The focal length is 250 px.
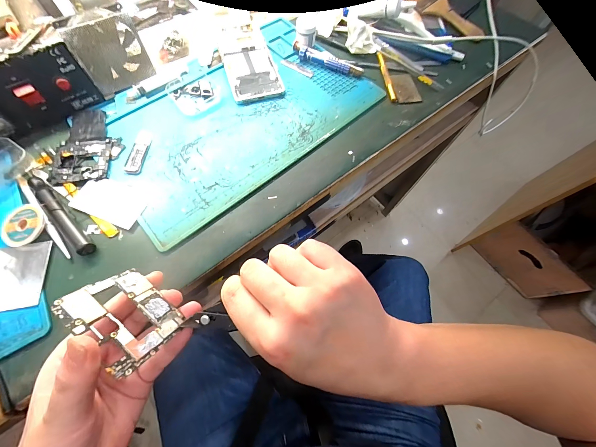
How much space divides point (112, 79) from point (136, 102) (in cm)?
3.9

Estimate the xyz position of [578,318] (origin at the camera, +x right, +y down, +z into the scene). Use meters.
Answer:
(1.016, 0.344, 0.909)

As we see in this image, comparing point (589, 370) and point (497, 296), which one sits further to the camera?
point (497, 296)

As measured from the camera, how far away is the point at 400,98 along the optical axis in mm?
380

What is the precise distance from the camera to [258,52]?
393 millimetres

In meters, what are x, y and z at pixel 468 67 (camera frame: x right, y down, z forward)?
(0.287, -0.263, 0.423)

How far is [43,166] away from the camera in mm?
311

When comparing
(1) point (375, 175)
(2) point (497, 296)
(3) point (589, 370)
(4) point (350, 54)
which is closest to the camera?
(3) point (589, 370)

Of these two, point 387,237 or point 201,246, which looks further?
point 387,237

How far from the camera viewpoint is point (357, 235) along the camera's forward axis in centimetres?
113.7

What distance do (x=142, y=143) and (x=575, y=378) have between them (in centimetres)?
48.7

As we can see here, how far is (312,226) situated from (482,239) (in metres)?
1.043

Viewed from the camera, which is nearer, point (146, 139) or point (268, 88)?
point (146, 139)

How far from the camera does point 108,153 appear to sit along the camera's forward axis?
31.7 cm

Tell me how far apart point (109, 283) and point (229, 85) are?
1.009ft

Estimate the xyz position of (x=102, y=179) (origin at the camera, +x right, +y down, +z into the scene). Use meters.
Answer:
(-0.237, -0.053, 0.304)

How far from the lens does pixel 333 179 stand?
321mm

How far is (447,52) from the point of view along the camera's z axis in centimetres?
42.0

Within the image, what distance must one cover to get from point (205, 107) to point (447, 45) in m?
0.404

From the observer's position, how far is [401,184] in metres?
0.984

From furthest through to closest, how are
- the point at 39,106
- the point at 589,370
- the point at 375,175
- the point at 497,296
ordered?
1. the point at 497,296
2. the point at 375,175
3. the point at 39,106
4. the point at 589,370

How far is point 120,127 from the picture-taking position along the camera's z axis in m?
0.337

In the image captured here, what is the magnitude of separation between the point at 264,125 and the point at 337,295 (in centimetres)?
27.7
